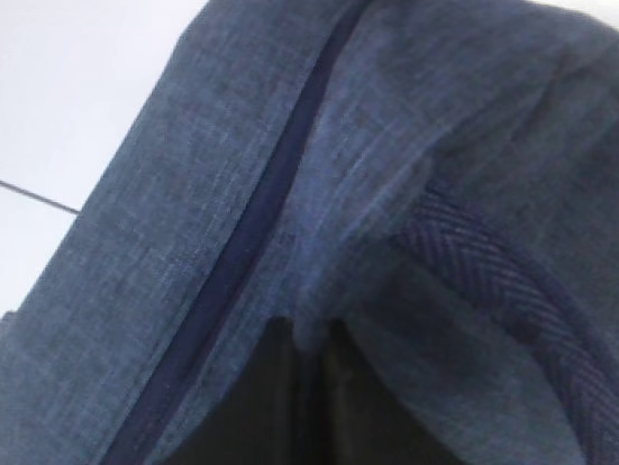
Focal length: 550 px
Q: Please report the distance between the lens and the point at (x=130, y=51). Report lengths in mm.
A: Maybe 370 mm.
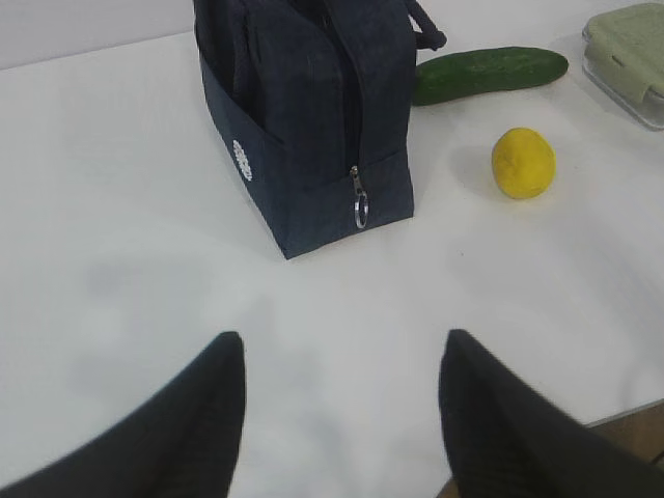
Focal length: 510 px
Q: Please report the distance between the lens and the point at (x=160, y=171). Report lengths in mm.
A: Maybe 471 mm.
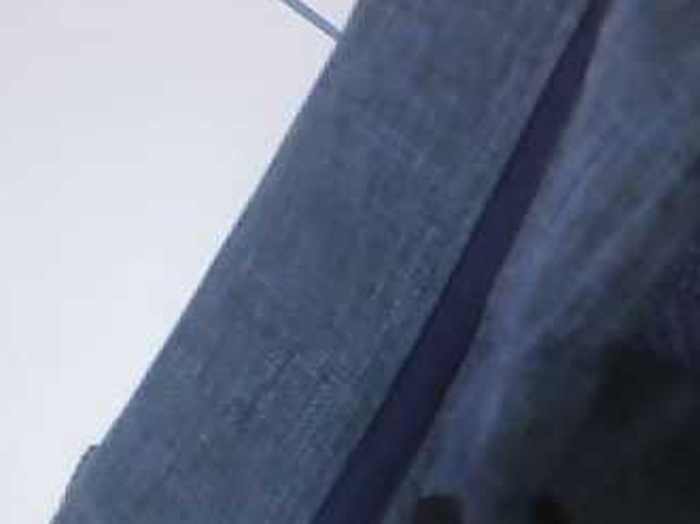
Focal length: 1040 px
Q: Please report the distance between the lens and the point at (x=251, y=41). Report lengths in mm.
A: Maybe 333 mm.
